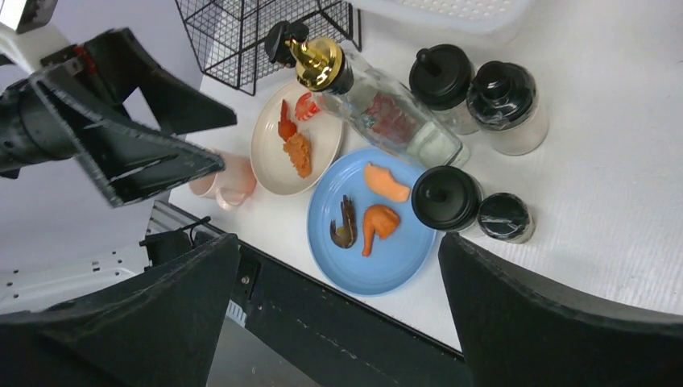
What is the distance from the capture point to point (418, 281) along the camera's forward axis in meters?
0.437

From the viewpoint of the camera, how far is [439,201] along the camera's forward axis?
323mm

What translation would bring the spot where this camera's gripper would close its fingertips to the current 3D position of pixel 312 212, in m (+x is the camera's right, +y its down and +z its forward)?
(-0.044, 0.006, 0.374)

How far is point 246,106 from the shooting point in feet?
2.263

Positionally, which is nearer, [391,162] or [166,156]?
[166,156]

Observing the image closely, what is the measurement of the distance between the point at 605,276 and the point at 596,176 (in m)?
0.099

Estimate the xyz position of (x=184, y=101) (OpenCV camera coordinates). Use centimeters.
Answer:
(-15.2, -9.1, 33.1)

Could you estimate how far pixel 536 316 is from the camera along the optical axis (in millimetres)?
76

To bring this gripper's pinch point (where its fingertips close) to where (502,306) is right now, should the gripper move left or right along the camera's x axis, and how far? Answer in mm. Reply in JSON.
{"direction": "right", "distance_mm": 44}

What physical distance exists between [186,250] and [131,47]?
374mm

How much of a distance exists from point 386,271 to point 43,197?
69.5 centimetres

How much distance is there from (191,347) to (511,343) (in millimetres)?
89

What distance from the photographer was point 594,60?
0.363 metres

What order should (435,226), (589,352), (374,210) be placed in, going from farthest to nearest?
(374,210) → (435,226) → (589,352)

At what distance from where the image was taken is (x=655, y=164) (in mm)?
323

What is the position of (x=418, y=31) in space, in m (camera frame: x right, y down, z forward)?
(0.108, -0.234, 0.489)

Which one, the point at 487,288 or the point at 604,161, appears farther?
the point at 604,161

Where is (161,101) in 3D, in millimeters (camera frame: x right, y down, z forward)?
(-172, -91, 328)

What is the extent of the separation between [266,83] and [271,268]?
34.9cm

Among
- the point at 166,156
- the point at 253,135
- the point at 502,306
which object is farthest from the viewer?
the point at 253,135

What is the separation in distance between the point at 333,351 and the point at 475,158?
327mm

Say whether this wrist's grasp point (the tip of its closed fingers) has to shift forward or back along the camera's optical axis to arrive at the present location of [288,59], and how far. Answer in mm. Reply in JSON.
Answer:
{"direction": "forward", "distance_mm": 72}

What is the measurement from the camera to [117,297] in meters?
0.078

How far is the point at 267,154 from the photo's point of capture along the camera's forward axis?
0.621 meters

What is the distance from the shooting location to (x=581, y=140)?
359 mm

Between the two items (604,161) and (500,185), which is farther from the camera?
(500,185)

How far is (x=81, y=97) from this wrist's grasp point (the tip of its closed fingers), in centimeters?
19.8
